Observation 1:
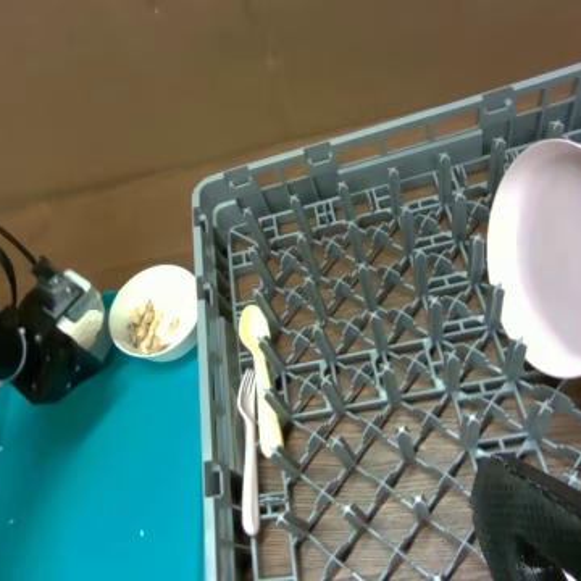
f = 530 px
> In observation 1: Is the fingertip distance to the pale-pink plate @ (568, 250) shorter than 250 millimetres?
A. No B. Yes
A.
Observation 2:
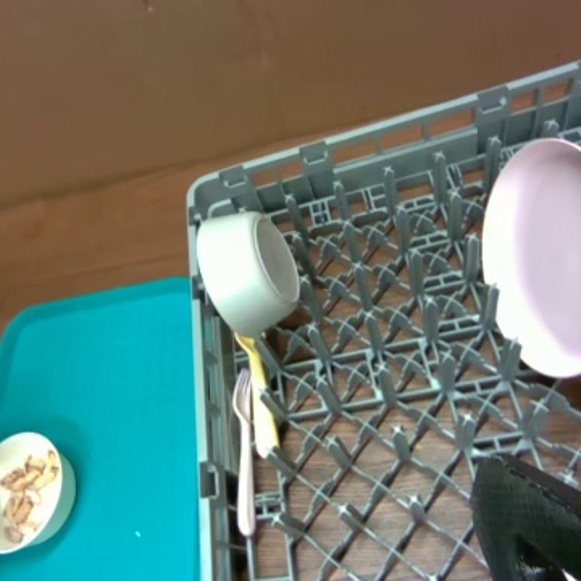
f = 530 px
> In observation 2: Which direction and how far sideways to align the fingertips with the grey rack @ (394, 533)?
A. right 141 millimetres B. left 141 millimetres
A.
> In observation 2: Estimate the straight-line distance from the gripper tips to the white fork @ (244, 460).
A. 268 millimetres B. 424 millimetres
B.
